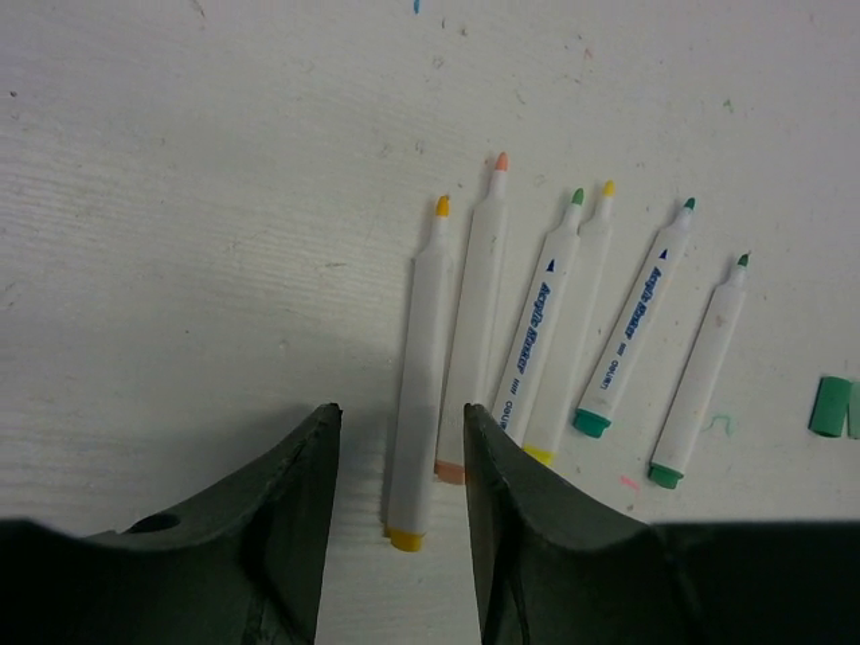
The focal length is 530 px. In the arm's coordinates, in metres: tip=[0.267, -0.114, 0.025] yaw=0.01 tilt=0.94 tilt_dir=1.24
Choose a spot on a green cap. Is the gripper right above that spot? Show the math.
Green cap: at (833, 405)
Where the gripper would land: (384, 404)
Error right in the image: about 0.241 m
Error up in the image: about -0.011 m
Image right, in the arm's axes = (cos(yaw), sin(yaw)) = (cos(0.01), sin(0.01)) = (1.000, 0.010)
Image up, in the arm's axes = (-sin(yaw), cos(yaw)) = (-0.010, 1.000)
Move = error right * image right + error up * image up = 0.241 * (1.000, 0.010) + (-0.011) * (-0.010, 1.000) = (0.241, -0.009) m
New position = tip + move = (0.267, -0.114) + (0.241, -0.009) = (0.508, -0.123) m
Distance to move = sqrt(0.241^2 + (-0.009)^2) = 0.241 m
Lined up (within 0.02 m)? 0.241 >= 0.02, so no
